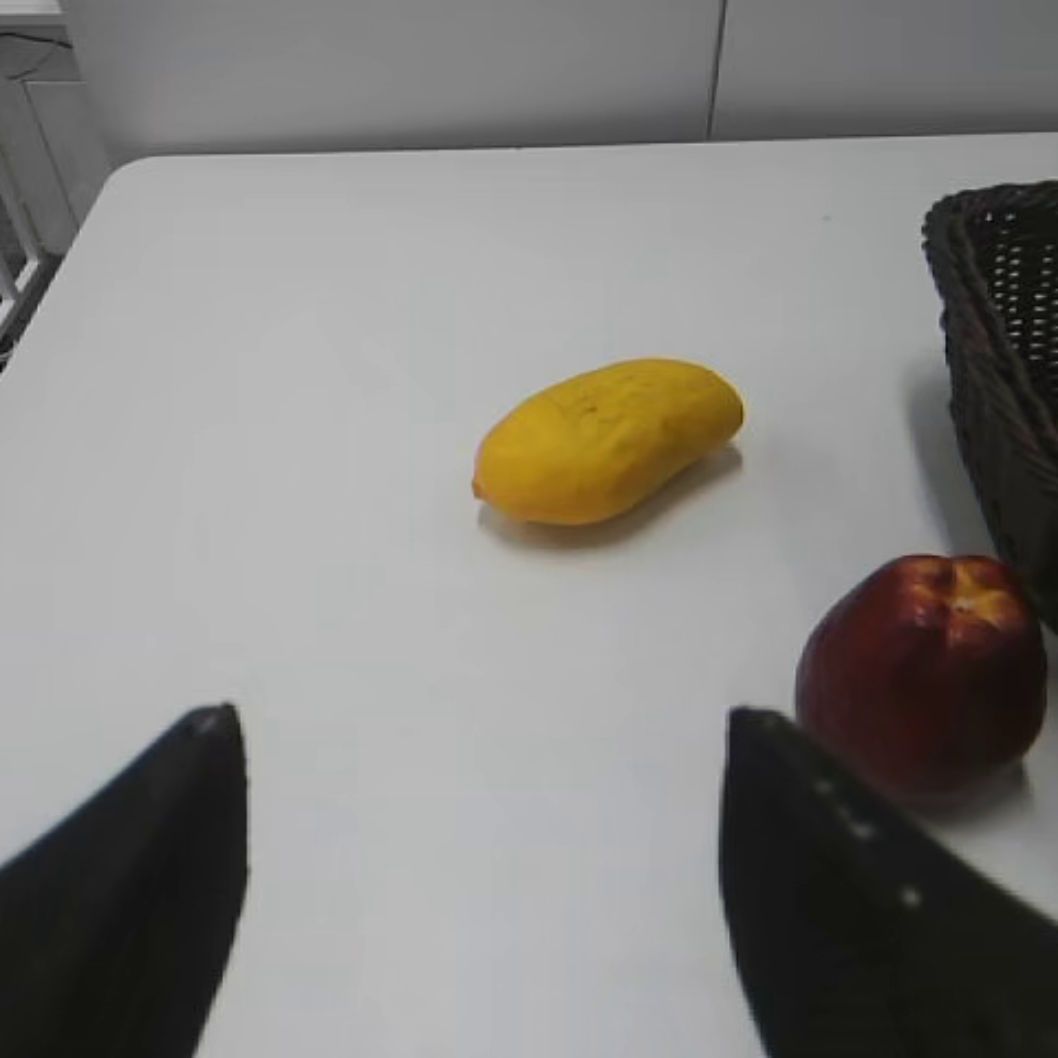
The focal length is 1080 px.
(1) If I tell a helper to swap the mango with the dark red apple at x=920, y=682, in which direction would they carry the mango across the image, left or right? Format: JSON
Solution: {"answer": "right"}
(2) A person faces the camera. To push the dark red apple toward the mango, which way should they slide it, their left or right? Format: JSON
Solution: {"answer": "right"}
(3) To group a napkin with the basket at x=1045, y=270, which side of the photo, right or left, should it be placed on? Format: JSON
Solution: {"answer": "right"}
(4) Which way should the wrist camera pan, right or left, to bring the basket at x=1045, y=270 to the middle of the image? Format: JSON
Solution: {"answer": "right"}
